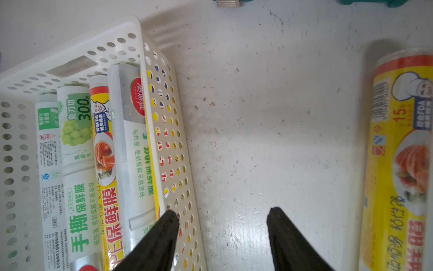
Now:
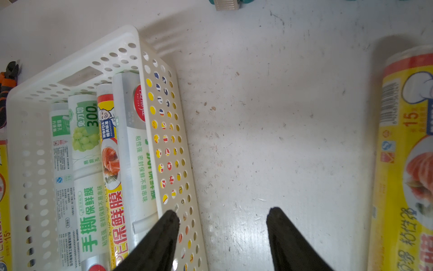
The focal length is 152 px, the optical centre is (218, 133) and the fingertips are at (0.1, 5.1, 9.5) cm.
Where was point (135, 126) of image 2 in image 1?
[133, 119]
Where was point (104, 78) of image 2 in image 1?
[99, 69]
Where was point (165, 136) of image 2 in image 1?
[165, 129]
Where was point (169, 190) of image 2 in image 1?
[170, 184]
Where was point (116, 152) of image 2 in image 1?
[110, 147]
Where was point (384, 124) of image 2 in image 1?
[375, 120]
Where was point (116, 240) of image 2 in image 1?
[110, 238]
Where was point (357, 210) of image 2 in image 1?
[349, 201]
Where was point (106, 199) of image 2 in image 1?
[99, 196]
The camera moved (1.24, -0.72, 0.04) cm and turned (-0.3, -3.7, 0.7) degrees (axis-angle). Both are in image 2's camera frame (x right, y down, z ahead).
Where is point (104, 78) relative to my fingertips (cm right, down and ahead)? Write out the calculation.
Same point in image 1: (99, 69)
Lens distortion: small
With the camera's turn undone = (99, 69) rotated by (0.3, 3.7, -0.7) degrees = (113, 72)
Shift in x = 113 - 104 = 9 px, too small to triangulate
Depth by eye ≈ 21.9 cm
Right of the camera ≈ -16.6 cm
Down from the camera ≈ -7.4 cm
Offset = (right, down, depth) - fingertips = (-16.6, -7.4, 21.9) - (0.1, 5.1, 9.5) = (-16.7, -12.5, 12.4) cm
Would closing now pinch that exact spot? no
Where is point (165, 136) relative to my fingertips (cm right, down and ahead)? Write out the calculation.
Same point in image 1: (165, 129)
Lens distortion: small
With the camera's turn undone = (165, 129) rotated by (0.3, 3.7, -0.7) degrees = (176, 129)
Shift in x = 176 - 165 = 11 px
Pixels from centre = 176 - 218 = -42 px
Depth = (focal length * move right - pixels from centre * move ahead) / shift = (152 * 1.24 - (-42) * 0.04) / 11 = (188.48 - (-1.68)) / 11 = 190.16 / 11 = 17.3 cm
Right of the camera = (x - centre x) * depth / focal length = (165 - 218) * 17.3 / 152 = -6.0 cm
Down from the camera = (y - centre y) * depth / focal length = (136 - 133) * 17.3 / 152 = 0.3 cm
Offset = (right, down, depth) - fingertips = (-6.0, 0.3, 17.3) - (0.1, 5.1, 9.5) = (-6.1, -4.8, 7.8) cm
Would closing now pinch that exact spot? no
